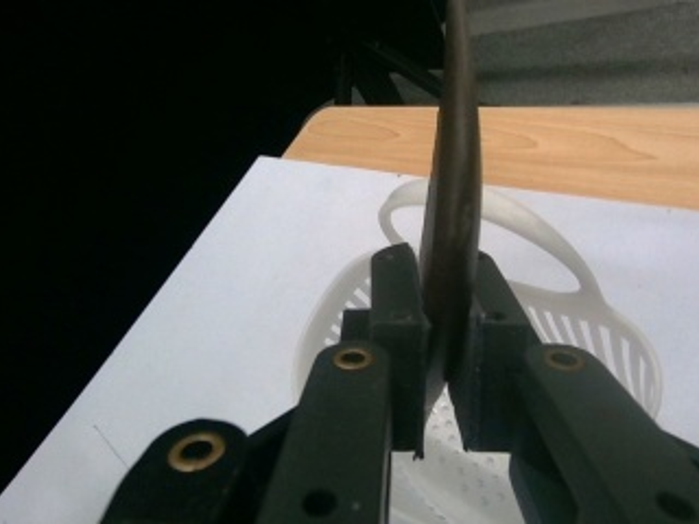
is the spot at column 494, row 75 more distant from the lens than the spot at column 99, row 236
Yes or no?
yes
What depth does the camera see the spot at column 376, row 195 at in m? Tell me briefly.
The camera is 0.393 m from the spot at column 376, row 195.
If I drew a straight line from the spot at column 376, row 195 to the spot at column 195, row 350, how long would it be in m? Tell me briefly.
About 0.198 m apart.
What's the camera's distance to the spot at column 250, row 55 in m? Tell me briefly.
It's roughly 1.166 m from the lens.
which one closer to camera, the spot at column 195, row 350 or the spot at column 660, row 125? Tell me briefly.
Should be the spot at column 660, row 125.
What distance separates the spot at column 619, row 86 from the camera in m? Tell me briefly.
Estimated at 1.148 m.
